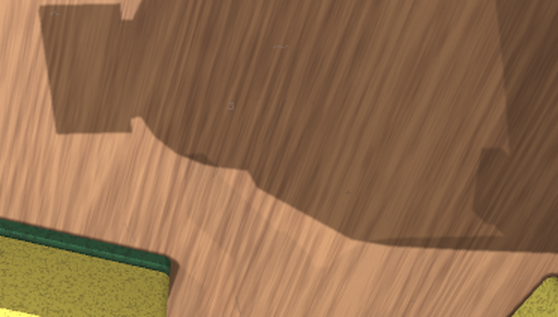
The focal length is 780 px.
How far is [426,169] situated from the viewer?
220 mm

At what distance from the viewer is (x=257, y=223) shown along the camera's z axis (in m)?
0.23

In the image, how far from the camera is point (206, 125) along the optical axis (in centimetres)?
20.8

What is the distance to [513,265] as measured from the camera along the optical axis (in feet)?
0.79

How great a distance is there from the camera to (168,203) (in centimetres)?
22.1

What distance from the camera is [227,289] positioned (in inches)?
9.42
